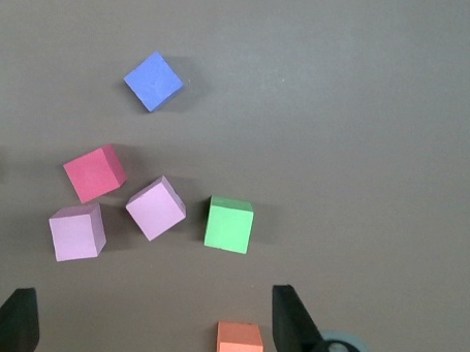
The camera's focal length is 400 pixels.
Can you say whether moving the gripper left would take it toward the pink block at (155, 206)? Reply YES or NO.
YES
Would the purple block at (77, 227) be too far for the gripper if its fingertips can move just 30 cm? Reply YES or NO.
YES
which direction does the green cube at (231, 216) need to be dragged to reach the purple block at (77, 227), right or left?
left
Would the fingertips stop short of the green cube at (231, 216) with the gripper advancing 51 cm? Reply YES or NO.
NO
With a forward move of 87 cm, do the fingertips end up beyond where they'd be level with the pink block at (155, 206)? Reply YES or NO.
YES
